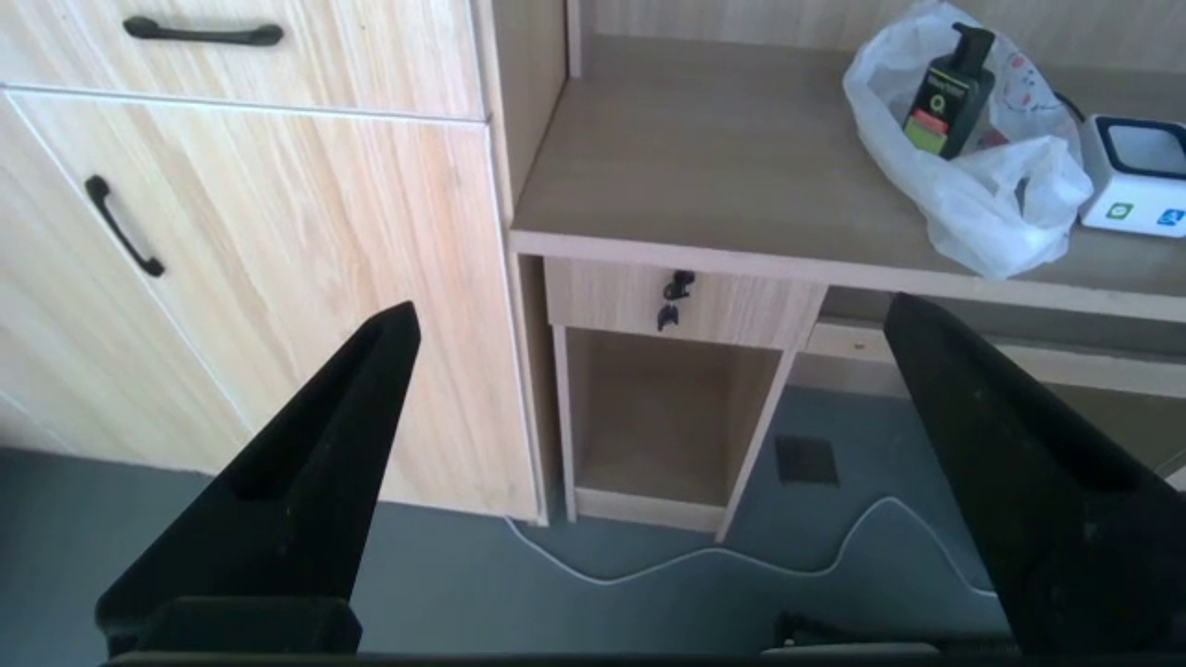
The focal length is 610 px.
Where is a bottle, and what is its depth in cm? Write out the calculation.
Position in the image: (957, 82)
Edge pixels: (926, 77), (983, 103)
Apparent size = sqrt((983 - 926)**2 + (103 - 77)**2) = 63 px
Actual size ~ 6.2 cm
Depth = focal length * actual size / apparent size = 610 * 6.2 / 63 = 60.0 cm
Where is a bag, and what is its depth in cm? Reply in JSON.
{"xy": [997, 197], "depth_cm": 52.7}
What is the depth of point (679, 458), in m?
1.057
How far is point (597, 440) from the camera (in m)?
1.071
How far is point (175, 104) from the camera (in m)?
0.530
